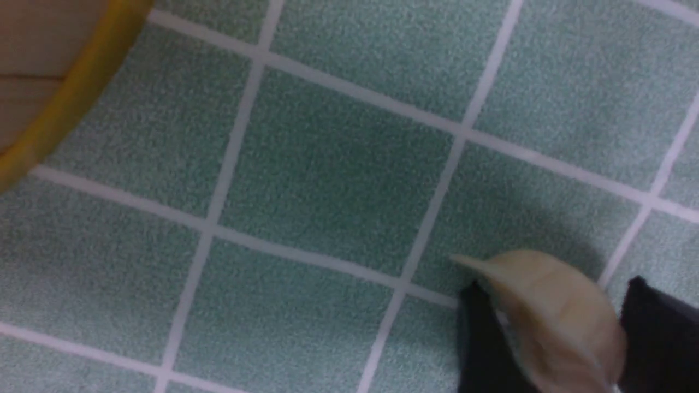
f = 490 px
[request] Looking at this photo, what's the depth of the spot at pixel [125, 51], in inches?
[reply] Approximately 4.2 inches.
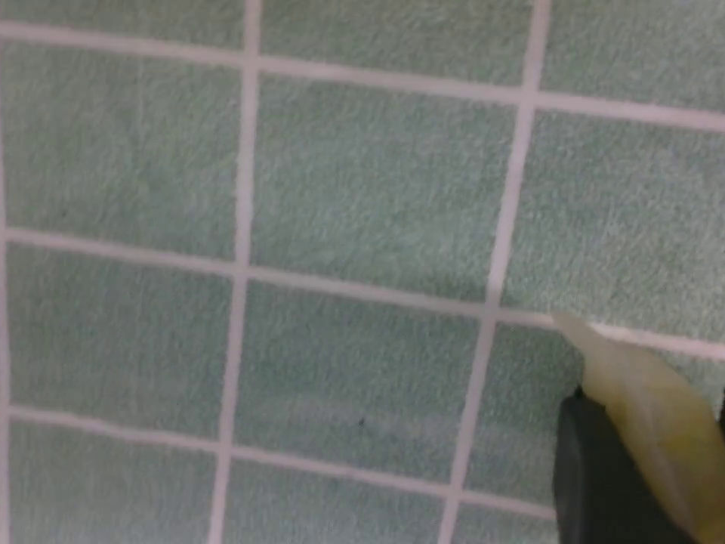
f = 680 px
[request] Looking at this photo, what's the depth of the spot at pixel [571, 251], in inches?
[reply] Approximately 4.9 inches.
